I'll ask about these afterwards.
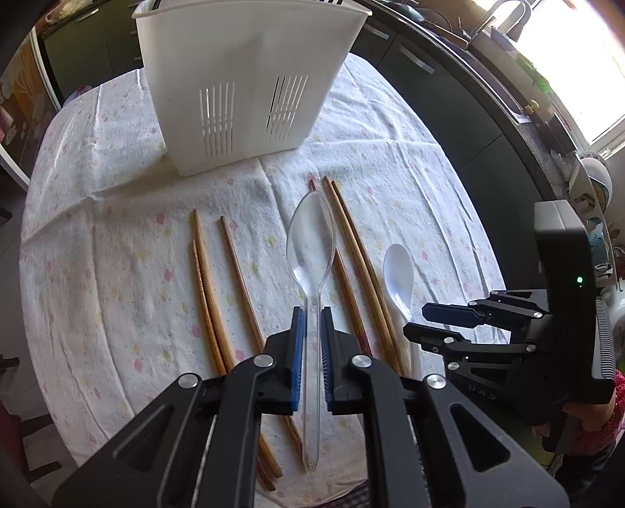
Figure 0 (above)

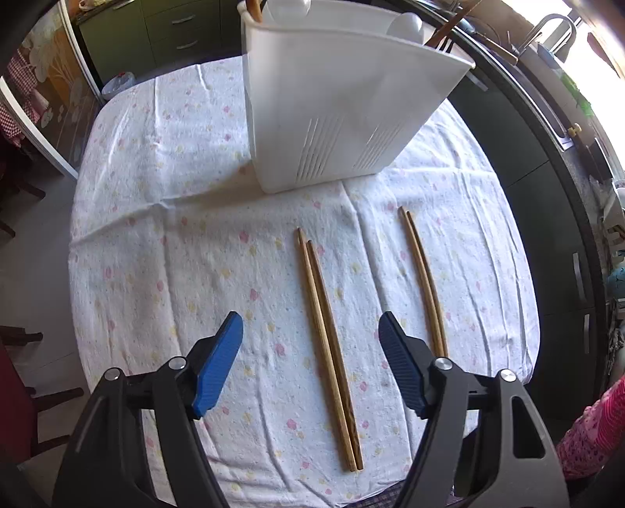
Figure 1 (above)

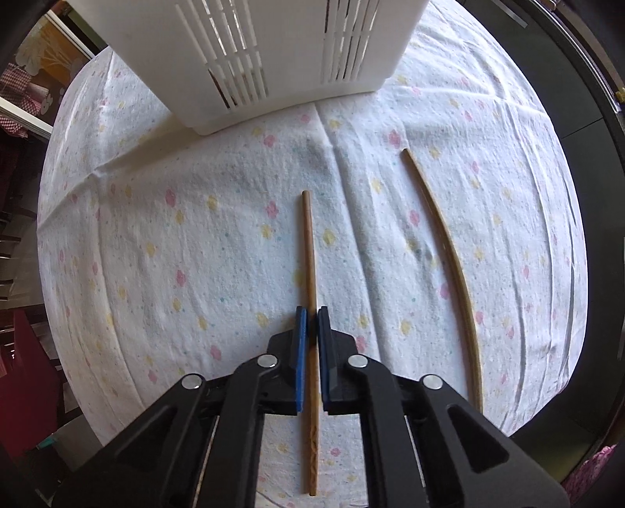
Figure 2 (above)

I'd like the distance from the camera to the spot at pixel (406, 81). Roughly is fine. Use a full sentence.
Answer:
The distance between the camera and the spot at pixel (406, 81) comes out to 13 cm.
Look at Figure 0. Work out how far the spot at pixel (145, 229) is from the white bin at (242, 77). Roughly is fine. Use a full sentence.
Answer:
Measured in 3D, the distance from the spot at pixel (145, 229) to the white bin at (242, 77) is 14 cm.
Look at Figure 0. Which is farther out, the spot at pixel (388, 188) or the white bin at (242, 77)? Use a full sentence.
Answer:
Comparing how far the spot at pixel (388, 188) and the white bin at (242, 77) are from the camera, the farther is the spot at pixel (388, 188).
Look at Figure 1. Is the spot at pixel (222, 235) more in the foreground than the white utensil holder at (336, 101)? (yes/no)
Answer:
no
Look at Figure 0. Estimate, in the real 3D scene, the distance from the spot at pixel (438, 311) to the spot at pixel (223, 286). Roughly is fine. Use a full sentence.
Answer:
The direct distance between the spot at pixel (438, 311) and the spot at pixel (223, 286) works out to 18 cm.
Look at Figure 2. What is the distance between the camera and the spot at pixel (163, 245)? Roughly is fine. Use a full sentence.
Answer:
The spot at pixel (163, 245) appears at a camera distance of 13 cm.
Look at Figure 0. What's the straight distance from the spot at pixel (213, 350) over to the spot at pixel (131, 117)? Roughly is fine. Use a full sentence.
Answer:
The segment joining the spot at pixel (213, 350) and the spot at pixel (131, 117) has a length of 28 cm.
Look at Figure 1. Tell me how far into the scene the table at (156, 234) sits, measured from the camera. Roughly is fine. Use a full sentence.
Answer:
The camera sees the table at (156, 234) at a depth of 19 cm.
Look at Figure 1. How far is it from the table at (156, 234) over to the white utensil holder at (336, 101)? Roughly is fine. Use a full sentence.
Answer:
A straight line from the table at (156, 234) to the white utensil holder at (336, 101) would be 18 cm long.
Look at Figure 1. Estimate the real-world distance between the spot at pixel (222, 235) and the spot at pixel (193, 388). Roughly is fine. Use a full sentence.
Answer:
The Euclidean distance from the spot at pixel (222, 235) to the spot at pixel (193, 388) measures 15 cm.
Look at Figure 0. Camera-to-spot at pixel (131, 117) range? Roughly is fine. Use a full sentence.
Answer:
The distance between the lens and the spot at pixel (131, 117) is 19 cm.
